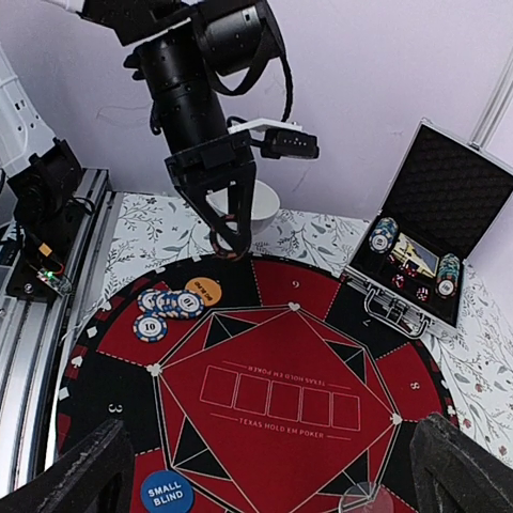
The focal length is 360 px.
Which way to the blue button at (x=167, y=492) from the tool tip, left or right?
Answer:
left
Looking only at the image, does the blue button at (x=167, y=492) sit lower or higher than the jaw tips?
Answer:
lower
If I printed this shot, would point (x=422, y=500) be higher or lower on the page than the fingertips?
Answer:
lower
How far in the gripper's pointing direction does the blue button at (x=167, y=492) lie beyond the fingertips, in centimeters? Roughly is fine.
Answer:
9
